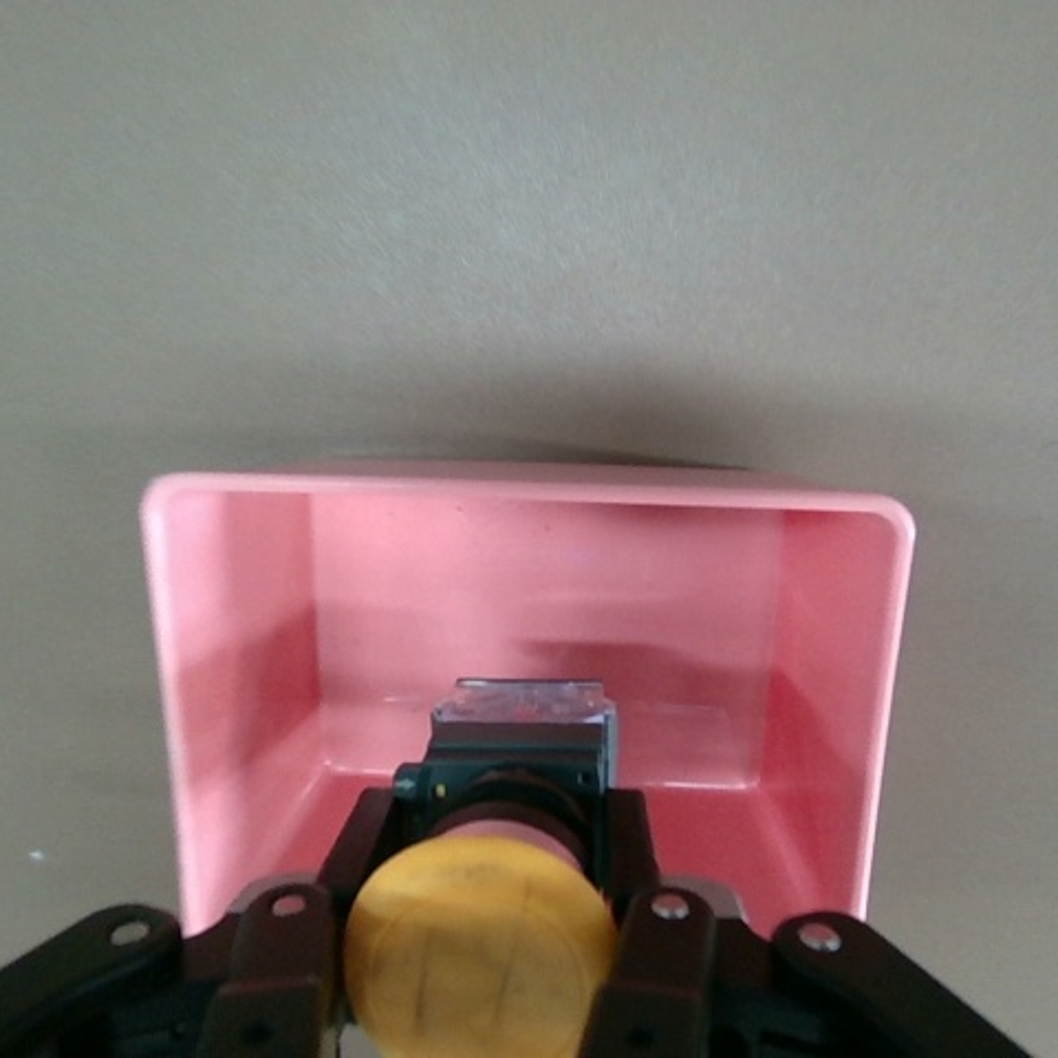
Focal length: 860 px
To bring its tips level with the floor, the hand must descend 77 mm.
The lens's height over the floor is 222 mm.
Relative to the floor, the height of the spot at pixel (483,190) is 0 mm.
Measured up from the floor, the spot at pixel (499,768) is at 88 mm.
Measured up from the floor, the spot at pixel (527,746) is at 82 mm.
